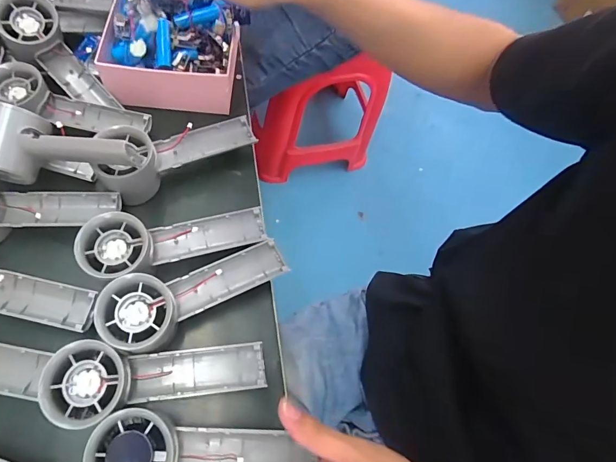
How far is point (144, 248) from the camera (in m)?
0.327
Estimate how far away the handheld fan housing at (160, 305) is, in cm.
32.5
